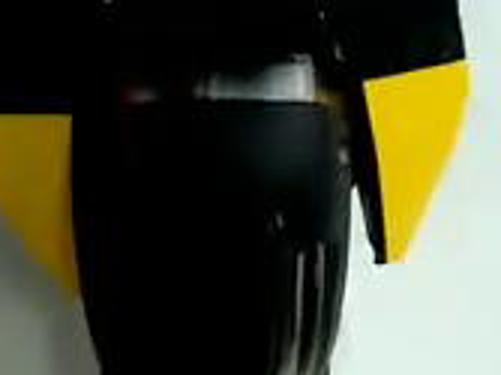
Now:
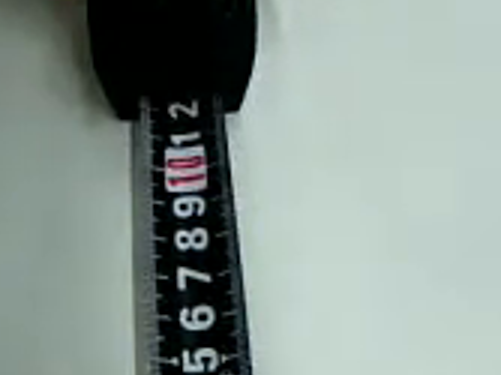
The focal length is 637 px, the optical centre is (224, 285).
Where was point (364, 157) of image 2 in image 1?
out of view
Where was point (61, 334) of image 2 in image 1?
out of view
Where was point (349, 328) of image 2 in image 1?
out of view
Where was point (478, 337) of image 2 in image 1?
out of view
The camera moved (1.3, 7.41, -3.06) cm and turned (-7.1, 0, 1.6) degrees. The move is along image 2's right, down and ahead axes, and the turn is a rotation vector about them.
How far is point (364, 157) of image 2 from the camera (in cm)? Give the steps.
In image 1: out of view, so can't triangulate
Estimated depth ≈ 17.1 cm
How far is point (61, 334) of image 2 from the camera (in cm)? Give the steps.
In image 1: out of view, so can't triangulate
Estimated depth ≈ 15.4 cm
